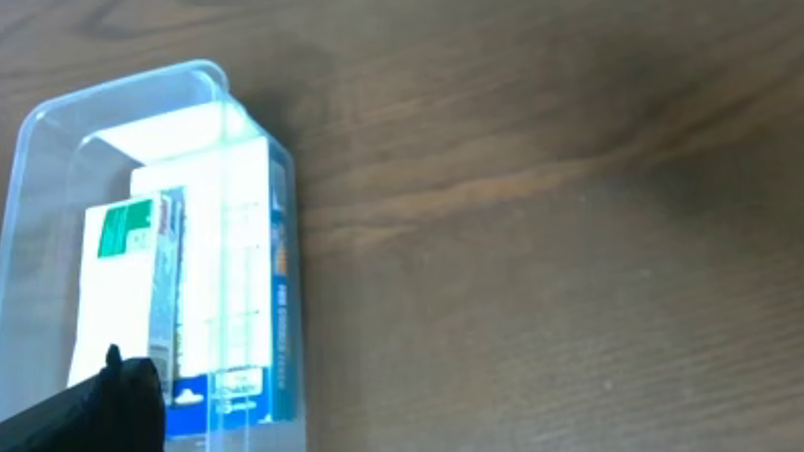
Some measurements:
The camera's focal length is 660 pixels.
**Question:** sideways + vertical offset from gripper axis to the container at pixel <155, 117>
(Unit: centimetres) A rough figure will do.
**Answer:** Move 20 cm left and 6 cm down.

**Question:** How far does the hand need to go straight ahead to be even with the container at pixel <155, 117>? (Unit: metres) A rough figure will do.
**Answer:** Roughly 0.30 m ahead of the tips.

